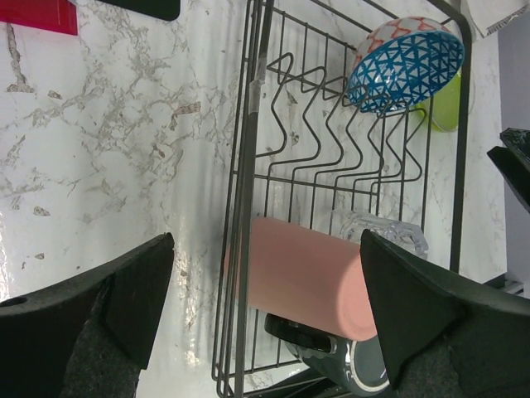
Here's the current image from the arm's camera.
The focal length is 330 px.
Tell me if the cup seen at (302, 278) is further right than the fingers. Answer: yes
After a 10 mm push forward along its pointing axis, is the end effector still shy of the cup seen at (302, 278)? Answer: yes
